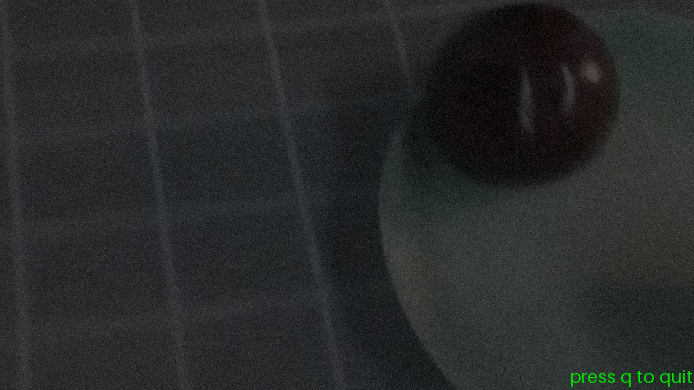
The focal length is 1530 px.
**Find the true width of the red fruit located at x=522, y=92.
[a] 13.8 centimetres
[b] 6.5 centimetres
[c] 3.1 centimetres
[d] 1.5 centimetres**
[b]

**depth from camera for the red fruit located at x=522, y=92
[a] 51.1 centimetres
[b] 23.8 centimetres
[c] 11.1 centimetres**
[a]

